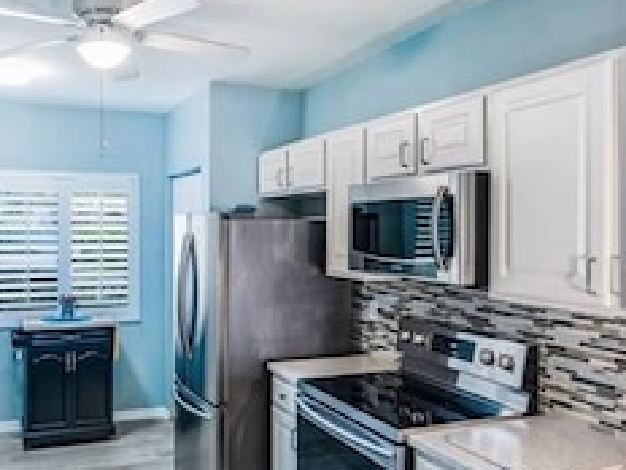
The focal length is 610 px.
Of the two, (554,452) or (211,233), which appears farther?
(211,233)

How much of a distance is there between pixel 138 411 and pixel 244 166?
2295 mm

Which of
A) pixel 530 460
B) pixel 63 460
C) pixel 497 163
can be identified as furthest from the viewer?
pixel 63 460

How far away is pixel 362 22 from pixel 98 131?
8.80 ft

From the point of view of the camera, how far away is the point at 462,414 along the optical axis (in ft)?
8.35

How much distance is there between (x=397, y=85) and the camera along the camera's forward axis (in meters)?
3.39

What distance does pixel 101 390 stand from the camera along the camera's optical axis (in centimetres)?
437

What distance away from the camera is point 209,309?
325cm

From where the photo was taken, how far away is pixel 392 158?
2.83 metres

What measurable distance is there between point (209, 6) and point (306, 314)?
1706 millimetres

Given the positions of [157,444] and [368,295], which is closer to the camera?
[368,295]

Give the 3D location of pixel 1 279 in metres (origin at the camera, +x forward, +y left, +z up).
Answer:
(4.41, 2.49, -0.35)

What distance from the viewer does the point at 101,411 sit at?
436 cm

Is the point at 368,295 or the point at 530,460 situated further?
the point at 368,295

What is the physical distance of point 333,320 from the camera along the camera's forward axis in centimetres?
355

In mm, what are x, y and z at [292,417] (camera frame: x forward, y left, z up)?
(3072, 154, -911)

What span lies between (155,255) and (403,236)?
2961 mm

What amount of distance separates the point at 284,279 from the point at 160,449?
6.00ft

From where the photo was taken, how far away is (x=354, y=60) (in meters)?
3.70

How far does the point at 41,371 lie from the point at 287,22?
9.88ft

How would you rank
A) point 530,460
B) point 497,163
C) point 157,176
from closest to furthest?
point 530,460, point 497,163, point 157,176

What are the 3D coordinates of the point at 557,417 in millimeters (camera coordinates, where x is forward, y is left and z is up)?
(2417, -832, -664)

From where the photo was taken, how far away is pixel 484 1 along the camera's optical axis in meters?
2.86
